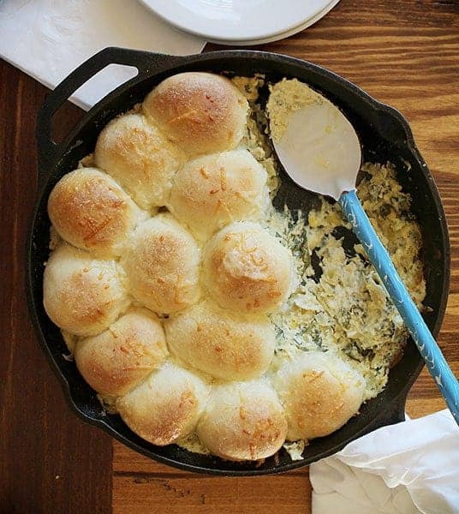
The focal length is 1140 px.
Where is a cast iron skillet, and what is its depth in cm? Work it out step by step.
Position in the image: (376, 147)
Edge pixels: (40, 123), (434, 332)
Span in pixels = sqrt((434 - 40)**2 + (332 - 123)**2) = 446 px
Actual span ~ 31.4 cm
Distance from the camera = focal length * actual span / span in pixels = 1140 * 31.4 / 446 = 80.3 cm
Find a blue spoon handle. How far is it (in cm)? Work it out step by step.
Position in the image: (403, 302)
Edge pixels: (345, 193), (458, 424)
Span in pixels = sqrt((458 - 345)**2 + (424 - 193)**2) = 257 px
Actual span ~ 17.9 cm
Distance from the camera = focal length * actual span / span in pixels = 1140 * 17.9 / 257 = 79.4 cm
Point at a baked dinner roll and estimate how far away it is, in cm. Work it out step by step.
Position in the image: (221, 342)
Edge pixels: (165, 327), (272, 355)
Span in pixels = sqrt((272 - 165)**2 + (355 - 327)**2) = 111 px
Actual span ~ 7.6 cm
Distance from the camera = focal length * actual span / span in pixels = 1140 * 7.6 / 111 = 78.1 cm
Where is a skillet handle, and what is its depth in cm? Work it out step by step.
Position in the image: (77, 81)
Edge pixels: (36, 136), (140, 50)
Span in pixels = sqrt((140 - 36)**2 + (136 - 50)**2) = 135 px
Actual span ~ 9.2 cm
Distance from the camera = focal length * actual span / span in pixels = 1140 * 9.2 / 135 = 77.7 cm
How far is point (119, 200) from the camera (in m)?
0.78
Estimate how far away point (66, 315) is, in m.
0.78
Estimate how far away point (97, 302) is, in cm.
78.1
